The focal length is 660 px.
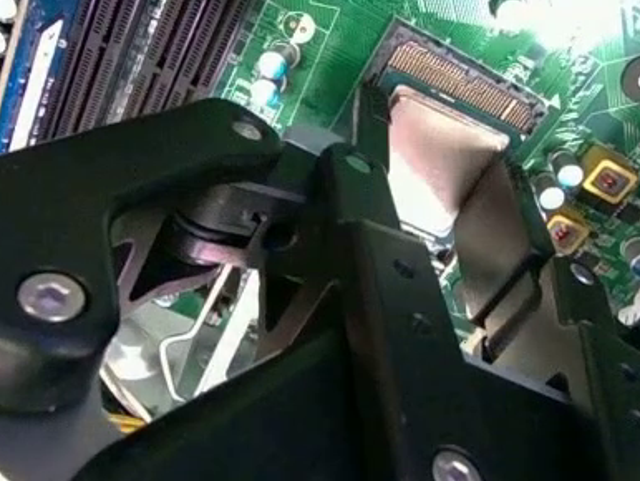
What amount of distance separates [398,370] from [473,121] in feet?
0.294

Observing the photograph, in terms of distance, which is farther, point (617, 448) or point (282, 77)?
point (282, 77)

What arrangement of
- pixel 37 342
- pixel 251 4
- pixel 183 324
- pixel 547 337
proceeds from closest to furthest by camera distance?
pixel 37 342 → pixel 547 337 → pixel 251 4 → pixel 183 324

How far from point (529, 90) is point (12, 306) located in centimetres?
12.2

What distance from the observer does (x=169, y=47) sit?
0.147 metres

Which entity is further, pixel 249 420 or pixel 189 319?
pixel 189 319

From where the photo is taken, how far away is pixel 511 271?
0.129 m

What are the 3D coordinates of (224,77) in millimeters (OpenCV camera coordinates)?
(-22, -39, 155)

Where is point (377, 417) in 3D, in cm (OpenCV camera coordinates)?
(0.6, 1.9, 7.0)

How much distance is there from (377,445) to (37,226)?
4.4 centimetres

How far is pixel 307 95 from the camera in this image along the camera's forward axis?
15.6cm

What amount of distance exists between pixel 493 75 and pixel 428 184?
0.099 ft

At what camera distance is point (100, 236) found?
79mm

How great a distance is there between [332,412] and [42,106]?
4.29 inches

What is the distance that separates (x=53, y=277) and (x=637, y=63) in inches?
5.18

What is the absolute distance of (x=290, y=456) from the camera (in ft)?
0.221

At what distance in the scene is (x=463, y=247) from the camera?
0.501 ft

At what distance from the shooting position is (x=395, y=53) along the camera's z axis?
146 millimetres

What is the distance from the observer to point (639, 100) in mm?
148

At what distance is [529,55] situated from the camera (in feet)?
0.475

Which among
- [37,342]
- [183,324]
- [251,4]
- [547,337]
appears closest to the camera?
[37,342]

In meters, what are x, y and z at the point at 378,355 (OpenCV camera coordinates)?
(0.007, 0.013, 0.075)

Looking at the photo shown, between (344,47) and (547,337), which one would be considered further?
(344,47)
